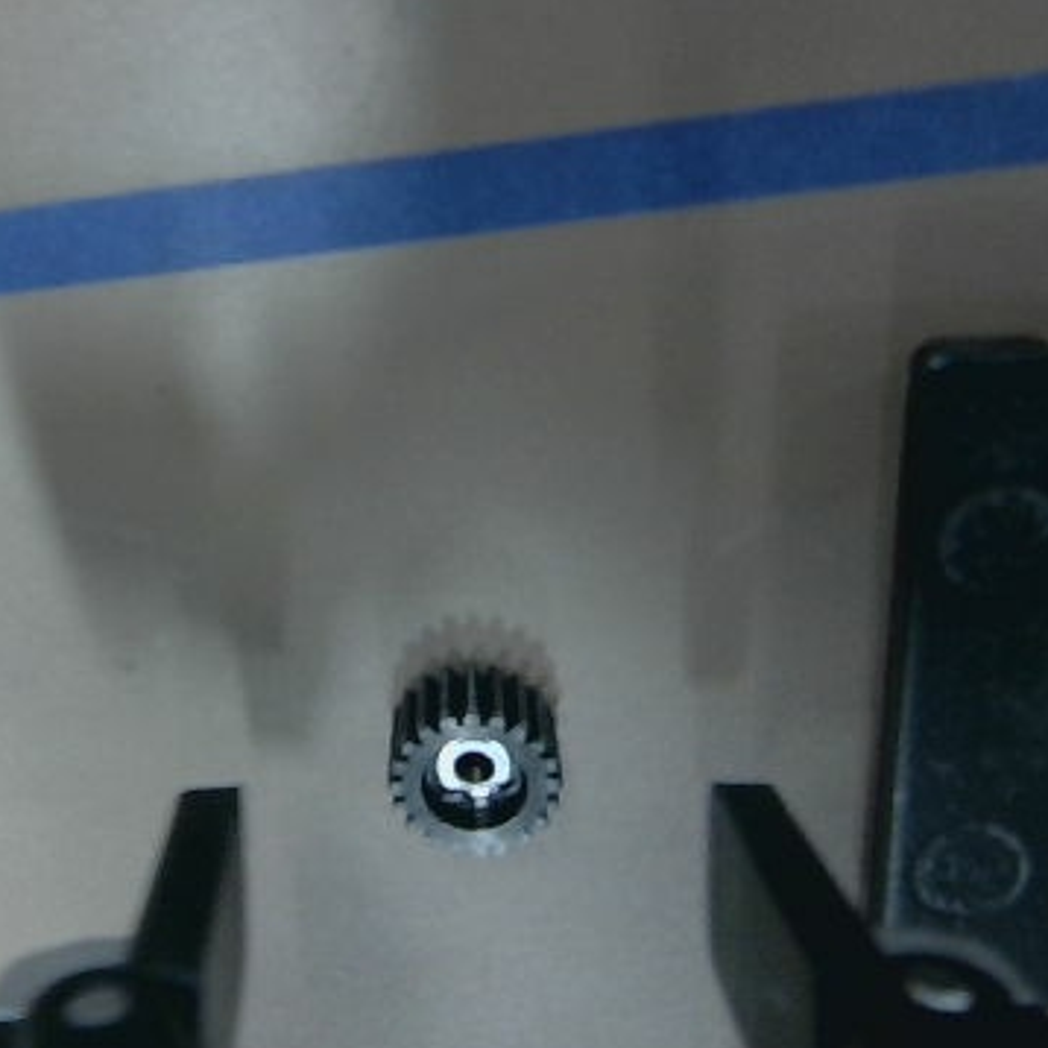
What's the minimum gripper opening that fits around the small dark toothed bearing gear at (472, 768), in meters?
0.021 m
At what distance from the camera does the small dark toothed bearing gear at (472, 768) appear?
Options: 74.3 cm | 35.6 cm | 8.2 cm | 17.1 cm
17.1 cm
